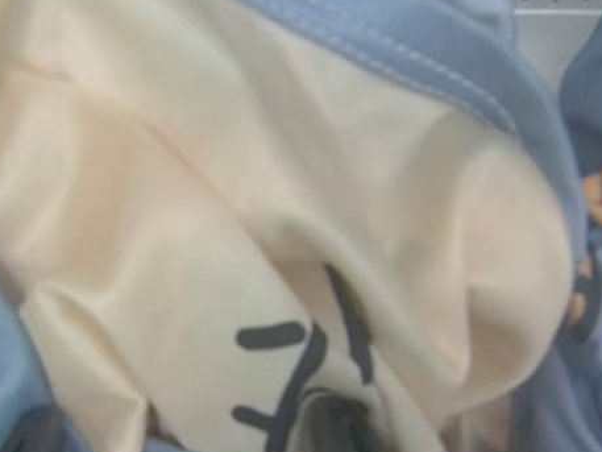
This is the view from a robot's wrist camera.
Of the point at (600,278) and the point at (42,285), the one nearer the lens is the point at (42,285).
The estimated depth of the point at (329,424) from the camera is 0.099 metres.
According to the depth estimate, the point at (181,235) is 0.099 metres from the camera.
